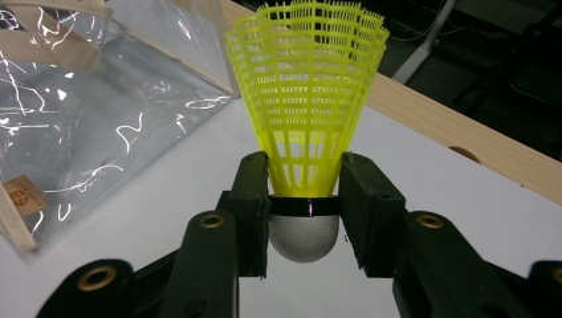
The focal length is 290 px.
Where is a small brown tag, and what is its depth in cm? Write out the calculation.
Pixel: (29, 202)
Edge pixels: (16, 179), (35, 211)
Span in pixels = √((35 − 16)² + (211 − 179)²) = 37 px
Actual span ≈ 2.9 cm
Distance from the camera = focal length × actual span ÷ span in pixels = 290 × 2.9 ÷ 37 = 22.7 cm
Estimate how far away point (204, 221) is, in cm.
6.9
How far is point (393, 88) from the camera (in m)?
0.410
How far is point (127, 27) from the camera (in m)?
0.392
